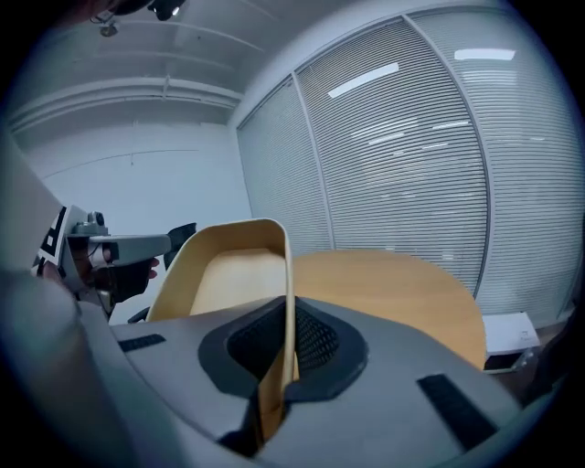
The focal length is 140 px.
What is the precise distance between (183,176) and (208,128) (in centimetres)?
87.9

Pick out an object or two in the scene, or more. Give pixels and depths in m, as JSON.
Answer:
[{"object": "table", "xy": [403, 288], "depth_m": 0.392}]

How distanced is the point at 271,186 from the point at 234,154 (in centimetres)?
94.6

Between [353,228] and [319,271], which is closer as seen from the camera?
[319,271]

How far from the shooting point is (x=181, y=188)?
1368mm

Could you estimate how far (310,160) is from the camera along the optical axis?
3.482 feet

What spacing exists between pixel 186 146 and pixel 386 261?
2.410 m

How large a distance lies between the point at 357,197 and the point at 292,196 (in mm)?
615

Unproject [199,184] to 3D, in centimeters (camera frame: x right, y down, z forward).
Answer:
(-117.8, -60.1, 150.4)

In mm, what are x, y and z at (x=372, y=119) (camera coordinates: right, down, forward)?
(512, -723, 668)

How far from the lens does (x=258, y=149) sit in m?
1.453

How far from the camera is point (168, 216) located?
127.1 cm

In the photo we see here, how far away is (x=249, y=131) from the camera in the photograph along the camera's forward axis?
1.485 metres

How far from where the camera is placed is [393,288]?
412 millimetres

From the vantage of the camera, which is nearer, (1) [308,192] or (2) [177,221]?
(1) [308,192]

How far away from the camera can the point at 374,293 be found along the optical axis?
42.0 cm

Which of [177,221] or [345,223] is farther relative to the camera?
[177,221]

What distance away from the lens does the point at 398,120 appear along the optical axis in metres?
0.569
